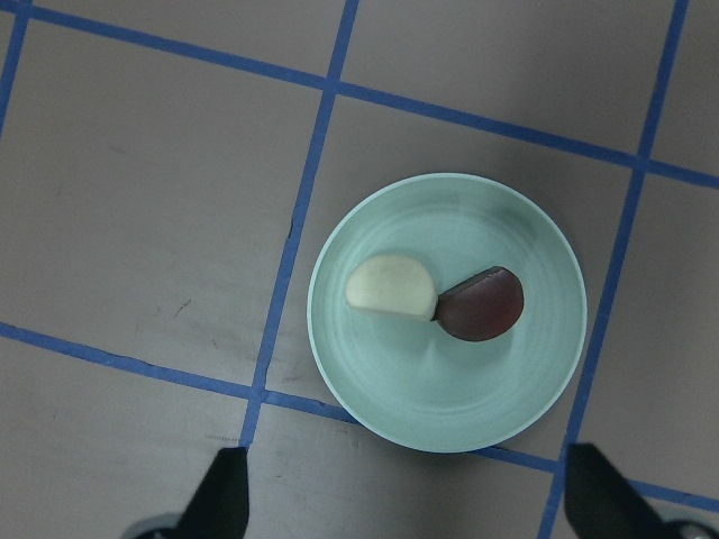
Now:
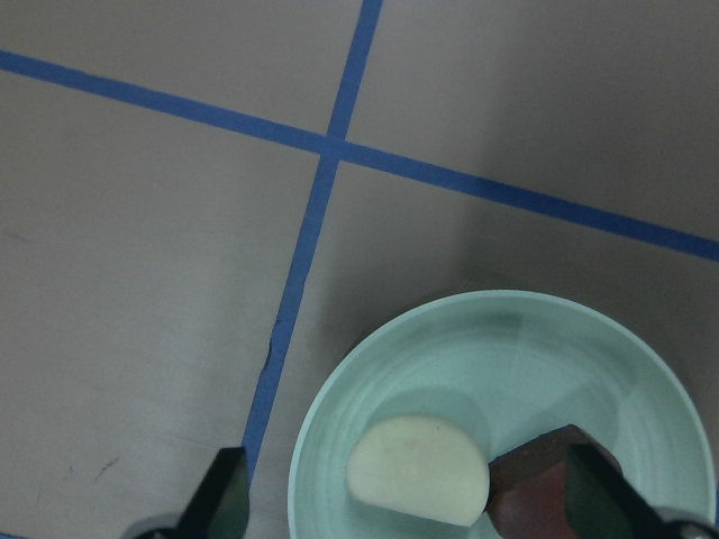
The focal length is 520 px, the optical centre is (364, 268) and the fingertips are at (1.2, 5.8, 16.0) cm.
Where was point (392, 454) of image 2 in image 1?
[374, 275]
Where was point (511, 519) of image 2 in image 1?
[453, 317]
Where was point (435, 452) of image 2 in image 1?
[400, 272]
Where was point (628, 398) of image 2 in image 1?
[532, 250]
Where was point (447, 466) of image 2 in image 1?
[408, 280]
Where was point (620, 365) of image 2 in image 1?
[525, 226]
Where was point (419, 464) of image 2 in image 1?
[390, 279]
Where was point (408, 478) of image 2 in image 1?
[383, 289]
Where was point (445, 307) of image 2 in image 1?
[408, 185]
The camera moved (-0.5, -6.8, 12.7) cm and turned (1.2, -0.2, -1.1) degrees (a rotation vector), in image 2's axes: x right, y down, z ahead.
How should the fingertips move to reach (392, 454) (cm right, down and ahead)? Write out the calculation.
Same point in image 1: (374, 275)
Lens distortion: small
With the camera's turn undone = (374, 275) rotated by (-1.2, 0.2, 1.1) degrees = (376, 286)
Shift in y = 286 - 454 = -168 px
Pixels from centre = 286 - 268 = 18 px
Depth = (focal length · move down - pixels from centre · move ahead) / shift = (520 · (-6.8) - 18 · 12.7) / (-168) = (-3536 - 228.6) / (-168) = -3764.6 / (-168) = 22.4 cm
Right of the camera = (x - centre x) · depth / focal length = (392 - 364) · 22.4 / 520 = 1.2 cm
Down from the camera = (y - centre y) · depth / focal length = (454 - 268) · 22.4 / 520 = 8.0 cm
From the fingertips = (right, down, depth) - fingertips = (1.2, 8.0, 22.4) - (1.2, 5.8, 16.0) = (0.0, 2.2, 6.4) cm
Would closing now pinch that exact spot? no
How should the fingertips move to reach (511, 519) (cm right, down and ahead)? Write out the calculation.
Same point in image 1: (453, 317)
Lens distortion: small
With the camera's turn undone = (453, 317) rotated by (-1.2, 0.2, 1.1) degrees = (454, 330)
Shift in y = 330 - 519 = -189 px
Pixels from centre = 330 - 268 = 62 px
Depth = (focal length · move down - pixels from centre · move ahead) / shift = (520 · (-6.8) - 62 · 12.7) / (-189) = (-3536 - 787.4) / (-189) = -4323.4 / (-189) = 22.9 cm
Right of the camera = (x - centre x) · depth / focal length = (511 - 364) · 22.9 / 520 = 6.5 cm
Down from the camera = (y - centre y) · depth / focal length = (519 - 268) · 22.9 / 520 = 11.1 cm
From the fingertips = (right, down, depth) - fingertips = (6.5, 11.1, 22.9) - (1.2, 5.8, 16.0) = (5.3, 5.3, 6.9) cm
Would closing now pinch that exact spot? no
